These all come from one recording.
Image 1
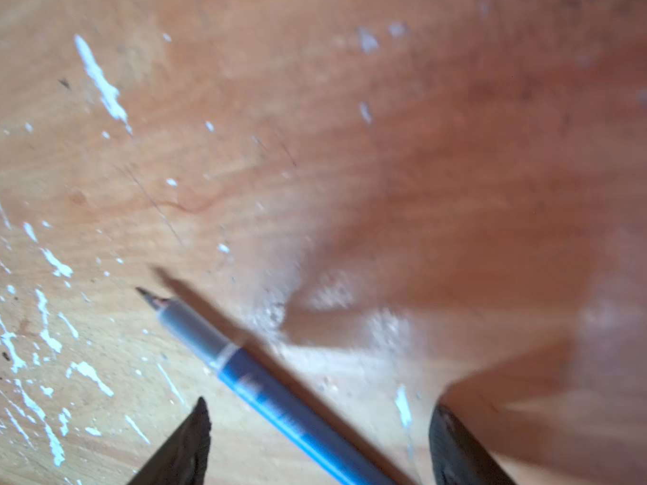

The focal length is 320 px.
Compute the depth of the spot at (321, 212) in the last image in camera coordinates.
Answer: 9.0 centimeters from the camera.
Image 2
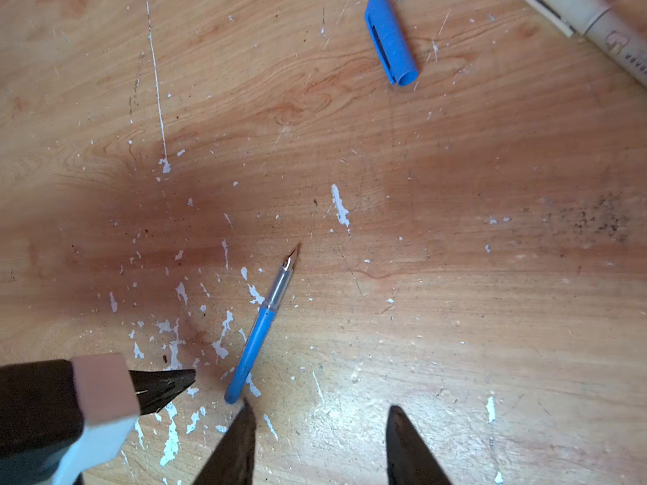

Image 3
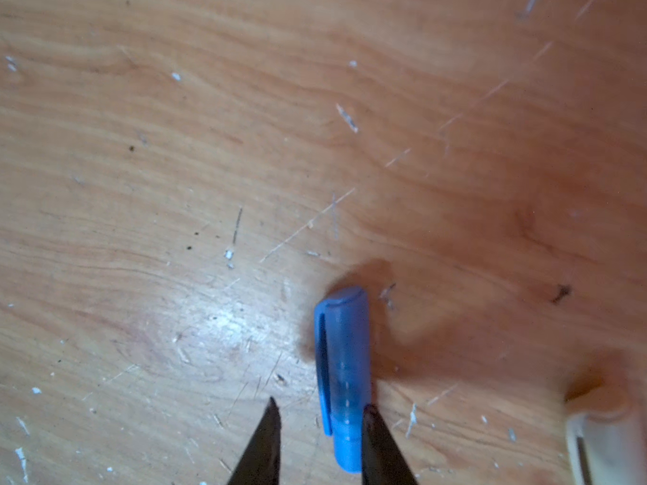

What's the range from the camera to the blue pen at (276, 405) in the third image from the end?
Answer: I'd say 11.1 centimeters.
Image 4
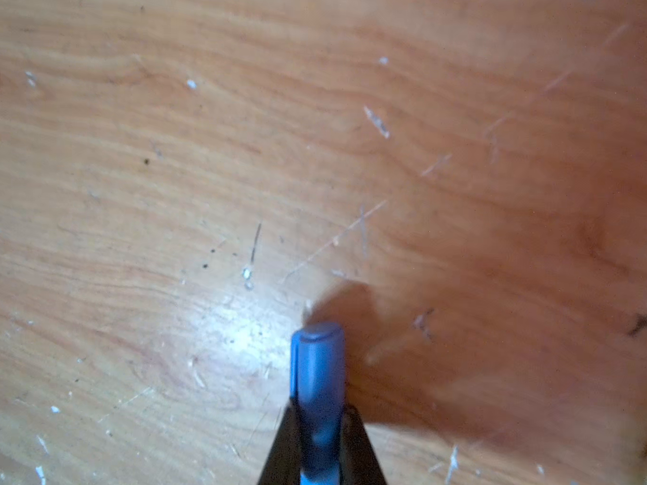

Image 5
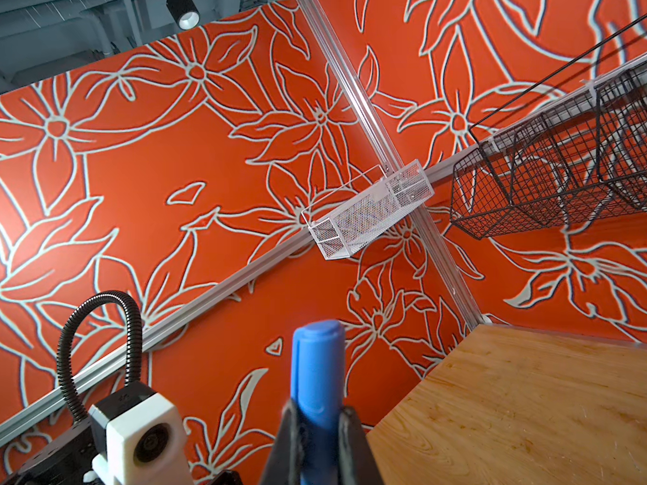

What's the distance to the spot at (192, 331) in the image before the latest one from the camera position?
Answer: 10.8 centimeters, roughly.
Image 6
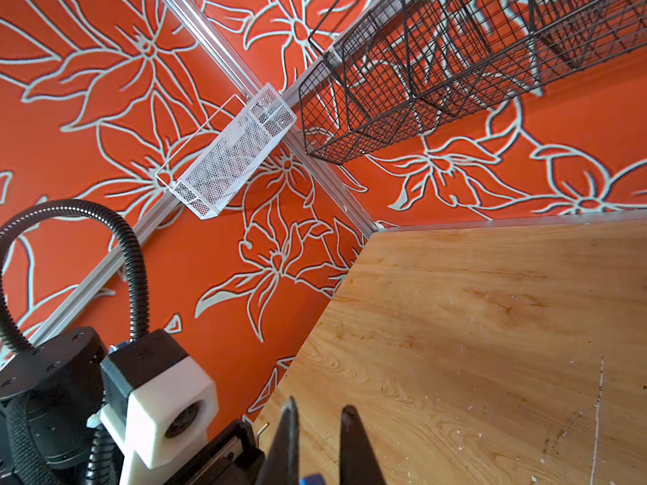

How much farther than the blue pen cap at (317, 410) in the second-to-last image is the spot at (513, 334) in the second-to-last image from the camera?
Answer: The spot at (513, 334) in the second-to-last image is 65.1 centimeters farther back.
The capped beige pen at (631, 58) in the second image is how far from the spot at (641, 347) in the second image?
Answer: About 12.4 centimeters, straight-line.
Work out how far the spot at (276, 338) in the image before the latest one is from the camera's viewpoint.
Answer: Roughly 71.7 centimeters.
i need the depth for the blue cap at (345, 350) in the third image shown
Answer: Roughly 9.3 centimeters.
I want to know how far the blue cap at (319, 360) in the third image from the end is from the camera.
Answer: About 8.3 centimeters from the camera.
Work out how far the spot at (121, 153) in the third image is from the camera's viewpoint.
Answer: About 10.2 centimeters.
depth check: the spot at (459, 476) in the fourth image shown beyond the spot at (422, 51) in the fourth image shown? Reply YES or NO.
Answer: YES
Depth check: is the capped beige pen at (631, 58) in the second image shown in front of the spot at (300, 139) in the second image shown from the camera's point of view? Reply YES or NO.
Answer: YES
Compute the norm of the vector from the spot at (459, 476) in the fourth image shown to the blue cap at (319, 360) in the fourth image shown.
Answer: Roughly 5.6 centimeters in a straight line.
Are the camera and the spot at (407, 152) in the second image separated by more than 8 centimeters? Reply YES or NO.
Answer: YES
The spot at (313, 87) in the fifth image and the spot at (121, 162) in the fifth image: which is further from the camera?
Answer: The spot at (313, 87) in the fifth image is further away.
